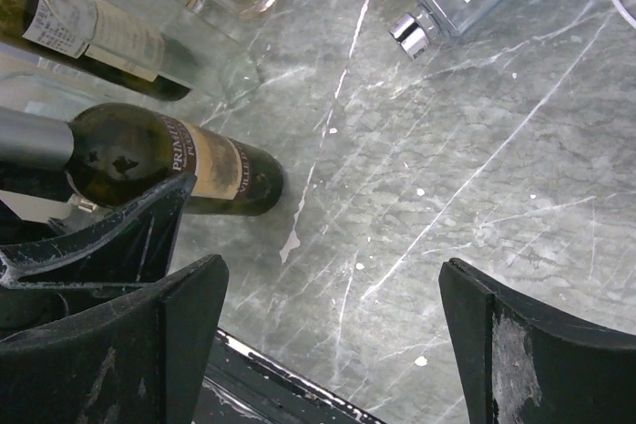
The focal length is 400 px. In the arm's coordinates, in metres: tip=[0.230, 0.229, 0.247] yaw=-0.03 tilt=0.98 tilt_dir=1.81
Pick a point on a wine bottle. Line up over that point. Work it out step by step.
Wine bottle: at (124, 146)
Going straight down, the gripper lands at: (437, 249)
Offset right in the image ≈ -0.161 m
Offset up in the image ≈ 0.069 m
Image right, in the arm's axes = (cos(yaw), sin(yaw)) = (cos(-0.03), sin(-0.03)) = (1.000, -0.030)
Image up, in the arm's axes = (-sin(yaw), cos(yaw)) = (0.030, 1.000)
Move = offset right * image right + offset up * image up = -0.161 * (1.000, -0.030) + 0.069 * (0.030, 1.000) = (-0.159, 0.074) m
Target = tip + move = (0.230, 0.229) + (-0.159, 0.074) = (0.071, 0.303) m
Length of the move = sqrt((-0.159)^2 + 0.074^2) = 0.175 m
Lined up already (within 0.02 m)? 0.175 >= 0.02, so no
